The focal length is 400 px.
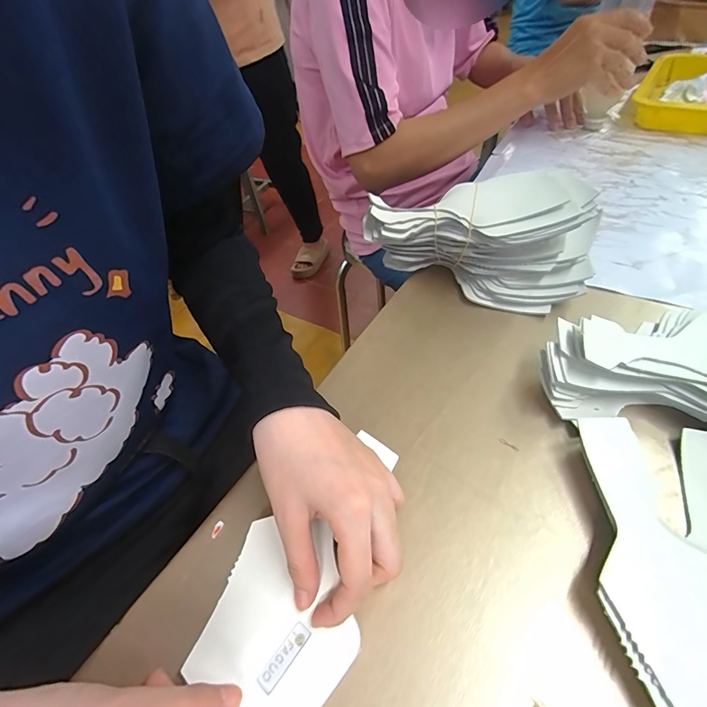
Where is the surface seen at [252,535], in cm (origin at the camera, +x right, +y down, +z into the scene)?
(-6.7, 12.1, 26.5)

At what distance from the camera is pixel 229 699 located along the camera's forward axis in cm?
20.6

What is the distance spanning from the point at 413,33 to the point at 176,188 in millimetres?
526

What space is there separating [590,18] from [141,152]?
1.833ft

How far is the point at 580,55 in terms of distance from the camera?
525mm

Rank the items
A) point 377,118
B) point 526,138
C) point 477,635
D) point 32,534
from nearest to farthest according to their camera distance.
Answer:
1. point 477,635
2. point 32,534
3. point 377,118
4. point 526,138

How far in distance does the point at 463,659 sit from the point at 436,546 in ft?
0.19

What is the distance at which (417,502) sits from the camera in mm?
274

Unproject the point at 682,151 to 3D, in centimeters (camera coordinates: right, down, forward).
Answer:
(41.1, -25.2, 49.7)

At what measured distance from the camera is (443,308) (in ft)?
1.29

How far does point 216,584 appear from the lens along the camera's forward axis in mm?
253

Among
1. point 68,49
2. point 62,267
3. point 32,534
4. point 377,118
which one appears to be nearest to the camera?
point 68,49

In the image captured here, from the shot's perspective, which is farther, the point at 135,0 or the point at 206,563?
the point at 206,563

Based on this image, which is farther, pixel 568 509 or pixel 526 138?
pixel 526 138

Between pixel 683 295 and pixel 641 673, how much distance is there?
0.31 metres

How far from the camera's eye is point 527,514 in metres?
0.26

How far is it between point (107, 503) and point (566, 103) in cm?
77.0

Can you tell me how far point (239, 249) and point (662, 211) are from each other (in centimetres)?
45.4

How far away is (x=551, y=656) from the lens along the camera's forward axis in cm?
21.1

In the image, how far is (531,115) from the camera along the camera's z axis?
623 mm

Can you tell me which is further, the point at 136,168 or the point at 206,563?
the point at 206,563

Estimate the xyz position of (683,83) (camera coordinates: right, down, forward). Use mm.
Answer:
(462, -377, 557)

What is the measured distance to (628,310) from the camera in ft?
1.19
